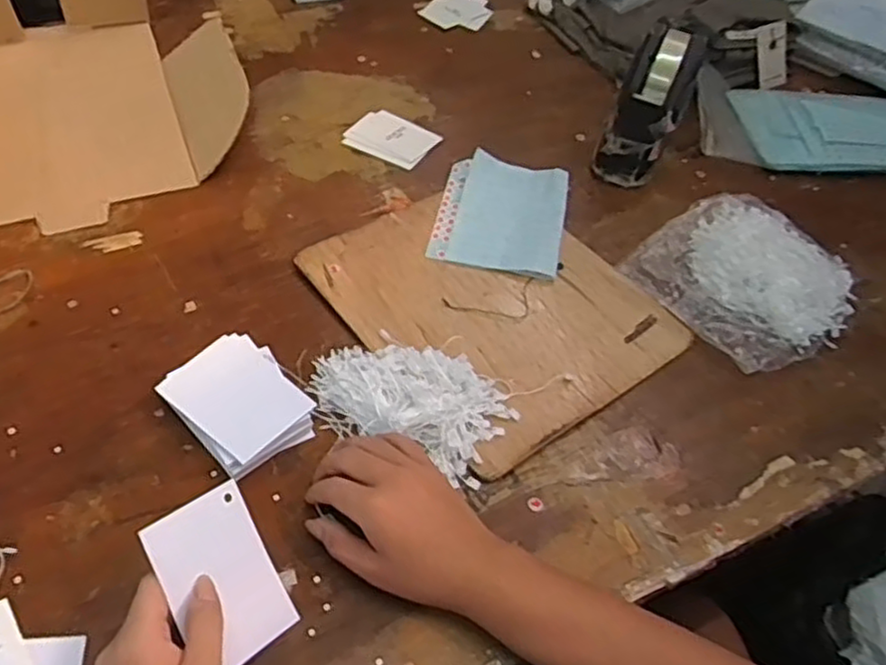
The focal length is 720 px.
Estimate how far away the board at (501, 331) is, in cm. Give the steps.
Edges: (295, 258), (692, 338)
True span: about 37.1 cm
Span in pixels = sqrt((692 - 295)^2 + (338 - 258)^2) = 405 px
Distance from the camera = focal length * true span / span in pixels = 720 * 37.1 / 405 = 66.0 cm
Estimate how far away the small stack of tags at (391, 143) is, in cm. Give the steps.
Edges: (341, 142), (442, 139)
True span: about 11.6 cm
Span in pixels = sqrt((442 - 341)^2 + (142 - 139)^2) = 101 px
Distance from the camera = focal length * true span / span in pixels = 720 * 11.6 / 101 = 82.7 cm
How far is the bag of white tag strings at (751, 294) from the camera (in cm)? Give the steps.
Edges: (676, 217), (830, 345)
True span: about 18.6 cm
Span in pixels = sqrt((830 - 676)^2 + (345 - 217)^2) = 200 px
Distance from the camera = focal length * true span / span in pixels = 720 * 18.6 / 200 = 67.0 cm
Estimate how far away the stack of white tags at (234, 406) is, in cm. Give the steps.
Edges: (198, 353), (282, 451)
True span: about 10.0 cm
Span in pixels = sqrt((282 - 198)^2 + (451 - 353)^2) = 129 px
Distance from the camera = focal length * true span / span in pixels = 720 * 10.0 / 129 = 55.8 cm
